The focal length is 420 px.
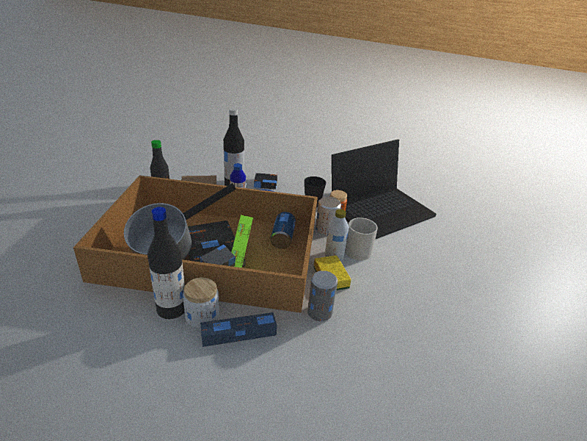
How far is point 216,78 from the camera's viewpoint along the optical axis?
2784 millimetres

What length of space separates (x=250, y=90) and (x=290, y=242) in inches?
62.80

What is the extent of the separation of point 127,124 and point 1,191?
70.7cm

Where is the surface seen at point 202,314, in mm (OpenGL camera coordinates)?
(-220, -227, -1015)

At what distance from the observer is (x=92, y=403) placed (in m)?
0.864

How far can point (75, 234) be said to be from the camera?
4.336 ft

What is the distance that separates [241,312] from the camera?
43.19 inches

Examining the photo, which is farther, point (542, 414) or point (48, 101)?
point (48, 101)

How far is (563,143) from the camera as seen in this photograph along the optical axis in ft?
7.321

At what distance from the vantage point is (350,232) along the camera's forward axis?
1279mm

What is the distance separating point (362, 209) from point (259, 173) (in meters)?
0.434

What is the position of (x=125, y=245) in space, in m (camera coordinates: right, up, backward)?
(-0.511, -0.077, -1.286)

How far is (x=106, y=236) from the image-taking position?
48.37 inches

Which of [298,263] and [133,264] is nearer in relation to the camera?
[133,264]

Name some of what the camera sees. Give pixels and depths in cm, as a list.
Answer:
- sponge (334, 268): 121.5 cm
- can (283, 230): 129.5 cm
- box (238, 329): 100.2 cm
- laptop (376, 188): 162.0 cm

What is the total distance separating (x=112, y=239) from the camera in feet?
4.154

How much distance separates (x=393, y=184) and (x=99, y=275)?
1101mm

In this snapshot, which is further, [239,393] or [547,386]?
[547,386]
